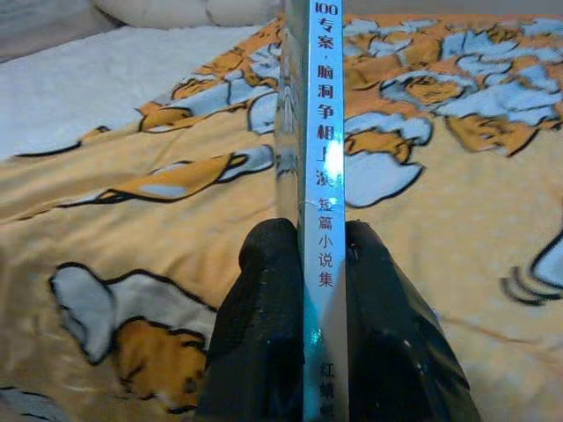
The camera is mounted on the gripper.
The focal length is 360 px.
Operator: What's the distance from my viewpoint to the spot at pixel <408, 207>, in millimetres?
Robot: 389mm
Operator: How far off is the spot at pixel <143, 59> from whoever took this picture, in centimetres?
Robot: 100.3cm
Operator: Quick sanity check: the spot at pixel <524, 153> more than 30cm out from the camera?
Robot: yes
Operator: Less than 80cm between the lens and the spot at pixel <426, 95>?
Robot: yes
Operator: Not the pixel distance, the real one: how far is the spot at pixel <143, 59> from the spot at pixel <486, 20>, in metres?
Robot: 0.998m
